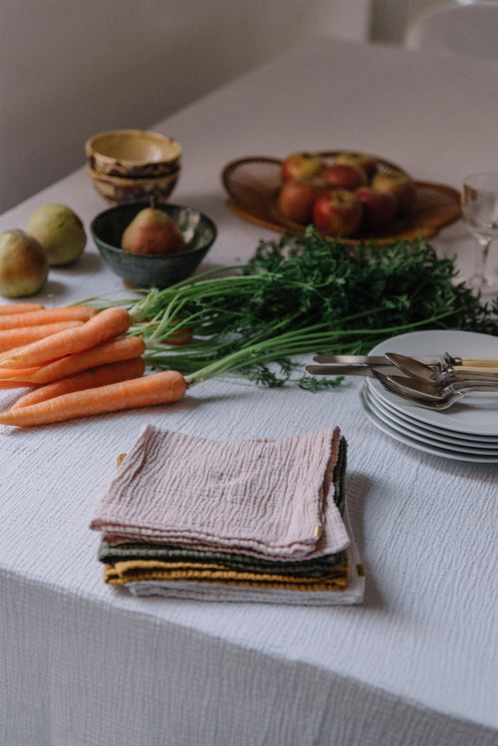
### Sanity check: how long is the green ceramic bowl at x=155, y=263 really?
around 0.14 meters

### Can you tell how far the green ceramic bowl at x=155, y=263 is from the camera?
around 1.43 meters

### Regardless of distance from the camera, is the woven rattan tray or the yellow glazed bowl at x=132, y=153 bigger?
the woven rattan tray

